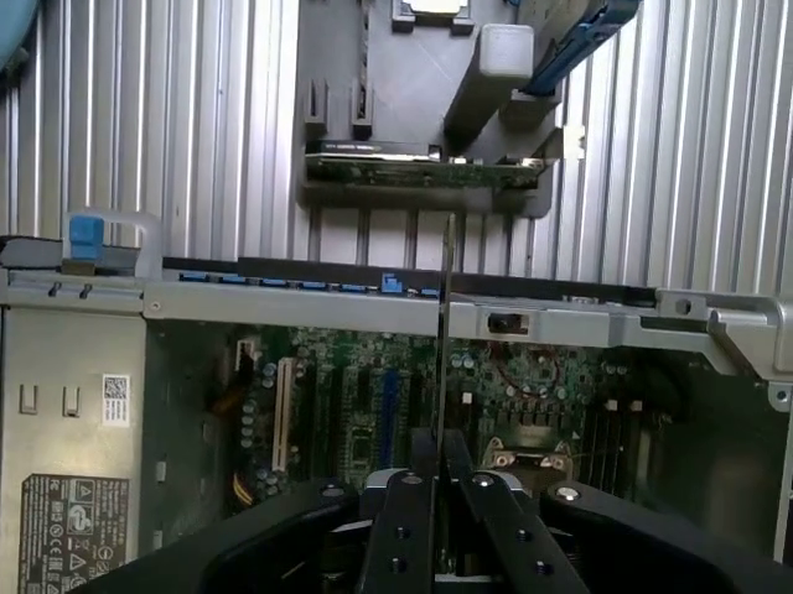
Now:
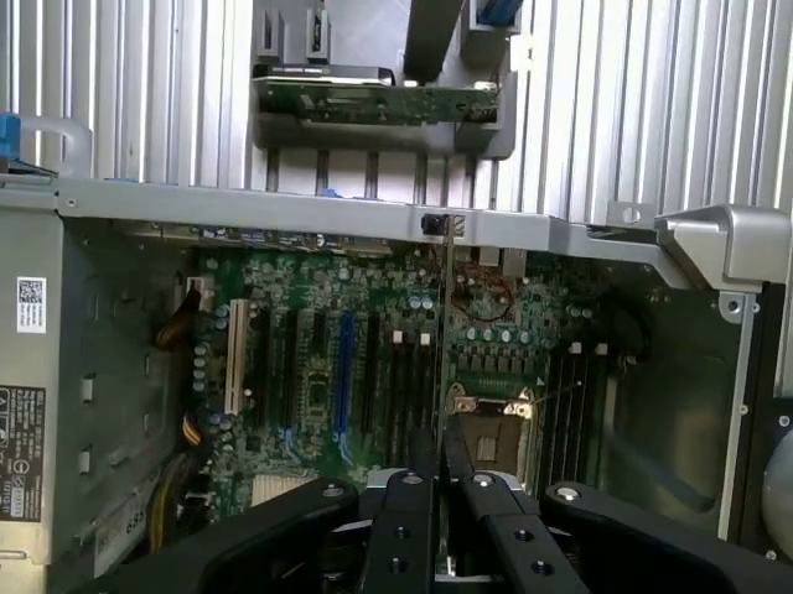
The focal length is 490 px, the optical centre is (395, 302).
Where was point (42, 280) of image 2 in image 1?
[126, 377]
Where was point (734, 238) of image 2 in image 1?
[783, 332]
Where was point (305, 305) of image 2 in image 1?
[349, 362]
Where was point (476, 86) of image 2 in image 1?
[523, 162]
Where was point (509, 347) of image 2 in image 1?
[546, 402]
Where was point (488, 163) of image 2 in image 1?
[525, 221]
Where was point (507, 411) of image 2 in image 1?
[543, 464]
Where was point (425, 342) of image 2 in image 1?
[467, 400]
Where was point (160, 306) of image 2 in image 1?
[212, 371]
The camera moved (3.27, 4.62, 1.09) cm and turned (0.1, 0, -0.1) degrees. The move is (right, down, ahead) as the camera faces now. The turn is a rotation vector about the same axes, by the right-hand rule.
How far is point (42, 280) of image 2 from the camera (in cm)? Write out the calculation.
In image 1: (126, 377)
Lens distortion: small
With the camera's turn undone = (126, 377) rotated by (-0.1, 0, 0.1) degrees = (126, 377)
Shift in y = 377 - 280 = 97 px
Pixels from centre = 377 - 302 = 75 px
Depth = (focal length * move down - pixels from centre * move ahead) / shift = (490 * 4.62 - 75 * 1.09) / 97 = (2263.8 - 81.75) / 97 = 2182.05 / 97 = 22.5 cm
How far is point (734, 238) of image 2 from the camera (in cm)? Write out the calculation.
In image 1: (783, 332)
Lens distortion: small
With the camera's turn undone = (783, 332) rotated by (-0.1, 0, 0.1) degrees = (783, 334)
Shift in y = 334 - 238 = 96 px
Pixels from centre = 334 - 302 = 32 px
Depth = (focal length * move down - pixels from centre * move ahead) / shift = (490 * 4.62 - 32 * 1.09) / 96 = (2263.8 - 34.88) / 96 = 2228.92 / 96 = 23.2 cm
